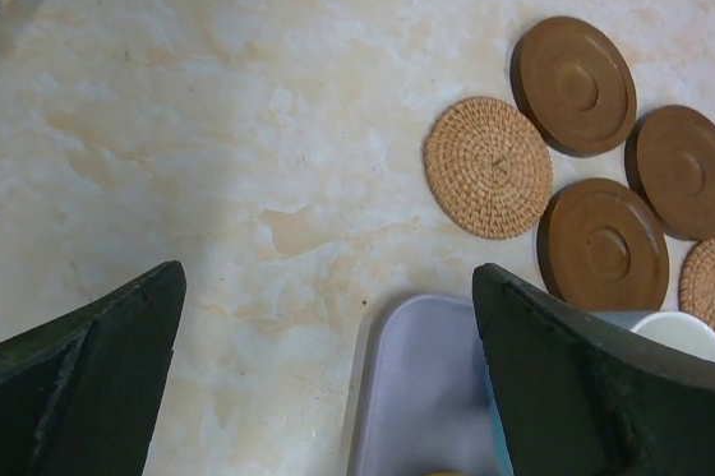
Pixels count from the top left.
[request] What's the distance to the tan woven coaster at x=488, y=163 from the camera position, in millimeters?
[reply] 330 mm.
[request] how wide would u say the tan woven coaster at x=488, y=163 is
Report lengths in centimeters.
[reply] 9.5 cm.
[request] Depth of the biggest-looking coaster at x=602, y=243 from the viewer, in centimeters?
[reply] 34.9 cm.
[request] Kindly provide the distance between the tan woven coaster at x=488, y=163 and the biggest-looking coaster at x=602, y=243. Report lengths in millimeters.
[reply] 104 mm.
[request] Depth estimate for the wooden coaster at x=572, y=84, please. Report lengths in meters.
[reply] 0.367 m.
